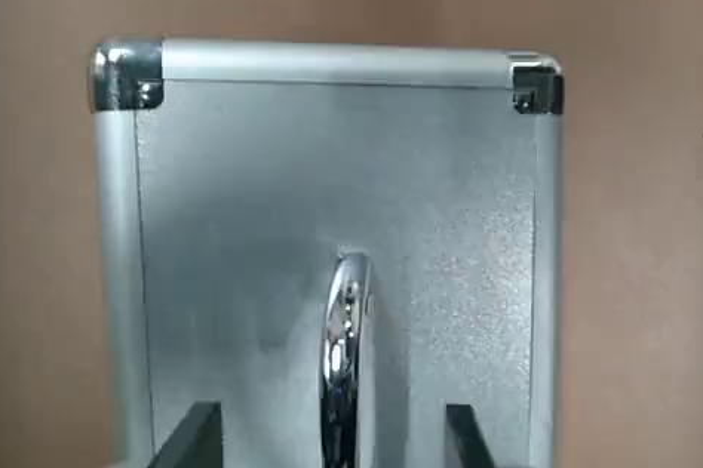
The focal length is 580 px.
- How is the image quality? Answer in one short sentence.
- The image is somewhat soft and grainy, but the main object is easy to see.
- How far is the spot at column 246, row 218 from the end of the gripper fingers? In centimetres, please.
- 7.2 cm
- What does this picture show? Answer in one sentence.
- A silver case-like object with shiny metal corners and a curved chrome handle sits against a plain brown surface, with two dark gripper fingers at the bottom of the view.
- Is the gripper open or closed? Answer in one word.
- Open
